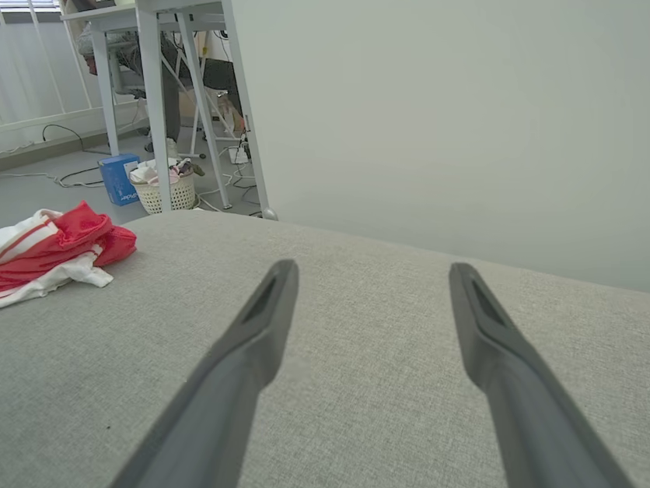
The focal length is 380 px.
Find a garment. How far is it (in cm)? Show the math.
Position in the image: (27, 257)
Endpoints: (24, 220), (42, 296)
Apparent size = sqrt((42 - 24)^2 + (296 - 220)^2) = 78 px
Physical size: about 8.1 cm
Distance from the camera = focal length * physical size / apparent size = 380 * 8.1 / 78 = 39.5 cm
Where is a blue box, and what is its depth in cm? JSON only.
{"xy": [117, 166], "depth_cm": 163.3}
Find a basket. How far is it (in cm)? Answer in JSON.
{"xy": [183, 189], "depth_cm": 153.0}
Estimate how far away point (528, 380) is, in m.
0.070
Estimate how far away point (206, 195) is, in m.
1.712
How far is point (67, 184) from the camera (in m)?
2.038
